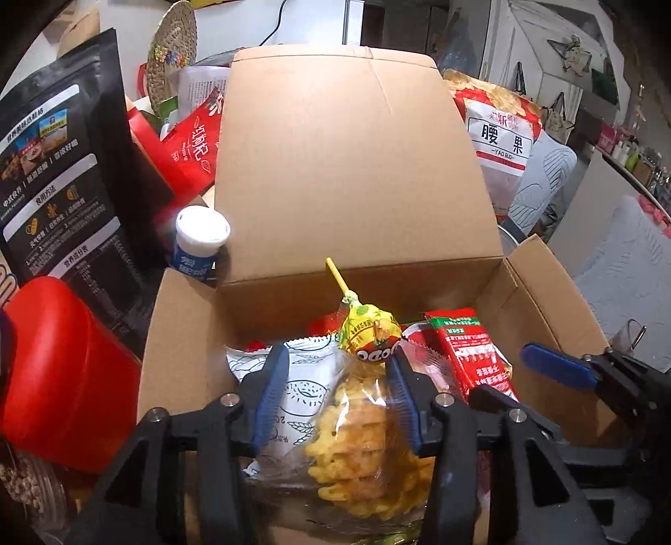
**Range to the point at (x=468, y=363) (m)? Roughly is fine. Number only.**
0.15

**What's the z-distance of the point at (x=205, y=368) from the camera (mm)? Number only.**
119

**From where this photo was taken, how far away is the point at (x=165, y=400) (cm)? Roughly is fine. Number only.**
9

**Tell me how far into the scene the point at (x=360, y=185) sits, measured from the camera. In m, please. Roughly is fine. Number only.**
0.17

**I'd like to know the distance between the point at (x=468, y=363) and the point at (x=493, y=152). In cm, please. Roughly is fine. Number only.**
26

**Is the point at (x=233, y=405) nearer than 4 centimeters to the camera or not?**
Nope

